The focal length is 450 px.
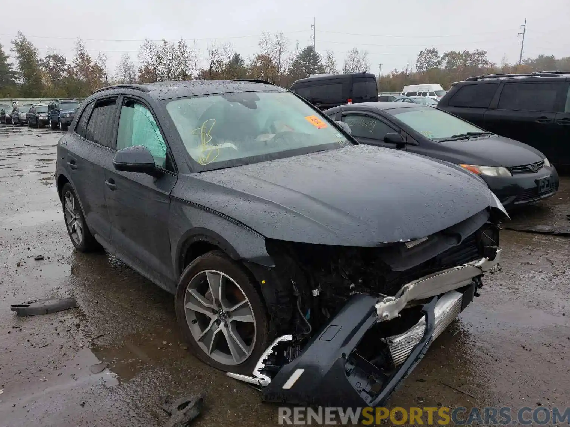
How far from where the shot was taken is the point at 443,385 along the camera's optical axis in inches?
107

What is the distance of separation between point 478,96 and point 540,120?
3.93 ft

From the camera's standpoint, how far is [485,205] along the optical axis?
282cm

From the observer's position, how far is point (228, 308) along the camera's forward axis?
276cm

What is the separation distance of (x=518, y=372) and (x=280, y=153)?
7.08 feet

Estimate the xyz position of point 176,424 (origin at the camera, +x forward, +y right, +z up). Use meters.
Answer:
(2.42, -0.58, -1.13)

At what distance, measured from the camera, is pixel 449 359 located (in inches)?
117

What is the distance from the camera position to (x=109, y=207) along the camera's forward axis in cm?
398

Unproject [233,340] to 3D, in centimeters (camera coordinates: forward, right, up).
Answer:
(277, -32, -78)

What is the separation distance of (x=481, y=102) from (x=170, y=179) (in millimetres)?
7209

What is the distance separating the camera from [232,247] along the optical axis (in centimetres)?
254

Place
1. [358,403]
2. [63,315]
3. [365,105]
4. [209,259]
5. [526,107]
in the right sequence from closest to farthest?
[358,403] < [209,259] < [63,315] < [365,105] < [526,107]

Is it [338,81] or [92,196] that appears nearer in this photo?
[92,196]

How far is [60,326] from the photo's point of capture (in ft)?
12.0

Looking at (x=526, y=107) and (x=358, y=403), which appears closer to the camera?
(x=358, y=403)

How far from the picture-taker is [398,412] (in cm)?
250

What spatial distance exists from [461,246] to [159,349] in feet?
7.21

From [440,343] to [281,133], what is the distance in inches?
77.4

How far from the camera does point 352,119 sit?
6.86 metres

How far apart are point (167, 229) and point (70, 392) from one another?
1.17 m

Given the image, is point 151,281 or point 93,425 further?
point 151,281

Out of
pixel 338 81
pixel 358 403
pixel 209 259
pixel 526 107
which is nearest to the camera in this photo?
pixel 358 403

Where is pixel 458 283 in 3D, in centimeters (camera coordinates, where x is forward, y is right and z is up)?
(269, 103, -41)
